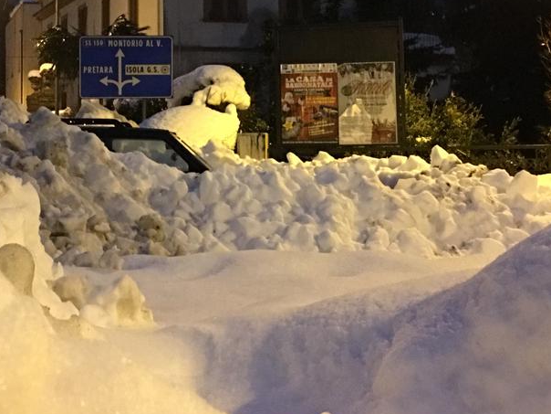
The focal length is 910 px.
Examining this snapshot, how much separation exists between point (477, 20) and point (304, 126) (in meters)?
12.0

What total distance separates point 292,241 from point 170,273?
80.5 inches

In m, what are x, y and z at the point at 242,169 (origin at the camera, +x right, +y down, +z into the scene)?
(-0.41, -0.45, 11.01)

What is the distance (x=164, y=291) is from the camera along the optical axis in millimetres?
6846

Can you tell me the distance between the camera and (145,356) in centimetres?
462

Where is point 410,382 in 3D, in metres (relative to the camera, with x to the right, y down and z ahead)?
(0.52, 0.69, 3.64)

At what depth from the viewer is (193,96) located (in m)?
20.6

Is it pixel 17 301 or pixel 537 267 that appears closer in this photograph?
pixel 17 301

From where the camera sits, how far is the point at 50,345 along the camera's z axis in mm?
2102

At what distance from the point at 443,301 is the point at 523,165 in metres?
12.3

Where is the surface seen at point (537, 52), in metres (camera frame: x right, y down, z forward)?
(7.22, -4.28, 25.81)

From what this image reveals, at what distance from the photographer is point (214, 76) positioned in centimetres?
2099

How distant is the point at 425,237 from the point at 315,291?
344 centimetres

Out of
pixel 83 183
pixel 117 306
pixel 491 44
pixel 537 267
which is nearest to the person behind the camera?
pixel 537 267

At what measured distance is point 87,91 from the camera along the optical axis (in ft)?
60.7

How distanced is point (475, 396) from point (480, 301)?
52cm

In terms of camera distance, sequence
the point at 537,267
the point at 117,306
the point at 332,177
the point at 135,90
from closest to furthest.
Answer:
the point at 537,267
the point at 117,306
the point at 332,177
the point at 135,90

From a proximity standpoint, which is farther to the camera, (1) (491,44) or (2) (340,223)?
(1) (491,44)

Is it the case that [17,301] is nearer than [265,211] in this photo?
Yes

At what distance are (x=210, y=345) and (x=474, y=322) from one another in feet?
5.68

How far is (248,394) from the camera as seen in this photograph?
432 cm

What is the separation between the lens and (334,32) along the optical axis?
17.7 meters

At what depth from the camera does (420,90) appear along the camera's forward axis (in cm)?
2528
